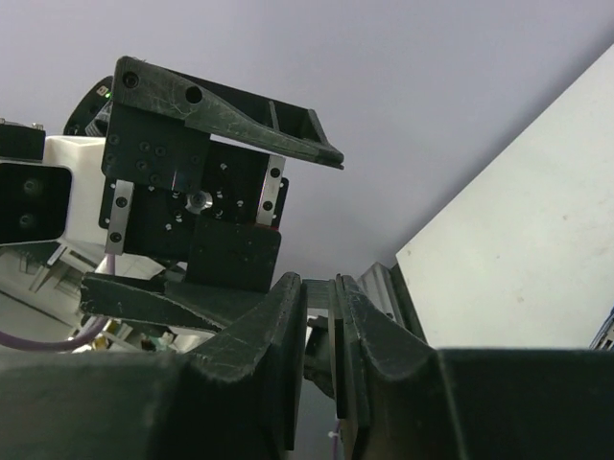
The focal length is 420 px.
Along the camera's viewing axis, the spot at (x=365, y=60) is 65 centimetres out.
Between the spot at (x=402, y=35) and the spot at (x=463, y=323), the object deeper in the scene is the spot at (x=402, y=35).
Depth comparison of the spot at (x=224, y=19) and the spot at (x=554, y=341): the farther is the spot at (x=224, y=19).
The distance from the camera to the spot at (x=110, y=58) is 65 centimetres.
In this image, the depth of the spot at (x=318, y=126) is roughly 21 centimetres.
